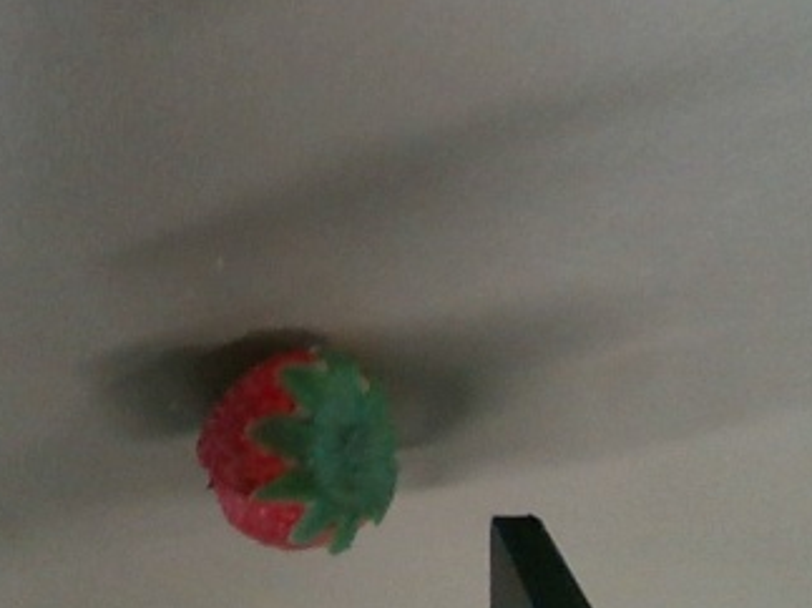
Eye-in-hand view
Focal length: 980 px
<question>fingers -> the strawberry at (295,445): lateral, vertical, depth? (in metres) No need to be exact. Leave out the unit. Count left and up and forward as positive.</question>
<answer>[-0.01, +0.02, -0.01]</answer>
